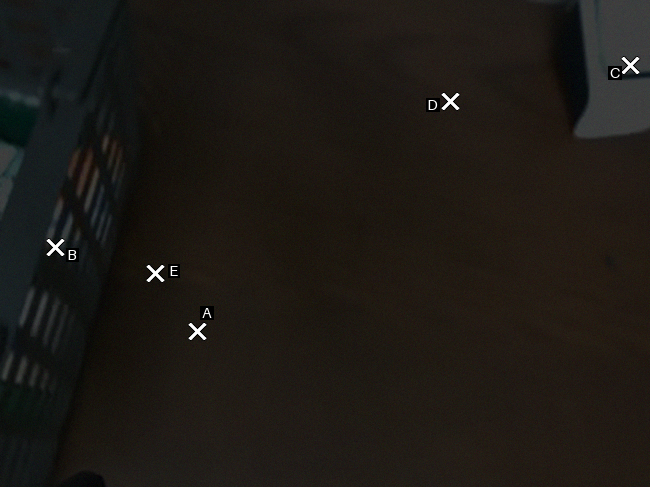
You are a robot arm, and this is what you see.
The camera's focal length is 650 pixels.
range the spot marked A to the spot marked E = 57 mm
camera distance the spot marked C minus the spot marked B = 257 mm
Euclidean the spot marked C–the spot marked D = 160 mm
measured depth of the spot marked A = 509 mm
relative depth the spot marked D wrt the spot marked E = 83 mm
